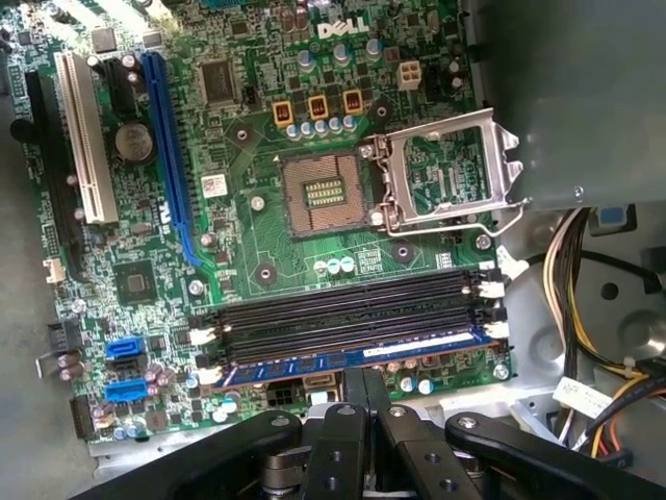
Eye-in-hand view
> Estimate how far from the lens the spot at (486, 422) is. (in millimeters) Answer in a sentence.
The spot at (486, 422) lies at roughly 105 millimeters from the camera.
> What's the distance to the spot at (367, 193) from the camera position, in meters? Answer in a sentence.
Along the camera's viewing axis, the spot at (367, 193) is 0.220 meters out.
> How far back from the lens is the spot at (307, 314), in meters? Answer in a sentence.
The distance between the lens and the spot at (307, 314) is 0.220 meters.
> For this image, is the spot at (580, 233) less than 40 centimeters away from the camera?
Yes.
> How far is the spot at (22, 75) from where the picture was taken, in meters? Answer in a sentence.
The spot at (22, 75) appears at a camera distance of 0.219 meters.
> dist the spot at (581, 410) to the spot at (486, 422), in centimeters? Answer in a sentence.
The Euclidean distance from the spot at (581, 410) to the spot at (486, 422) measures 13.0 centimeters.
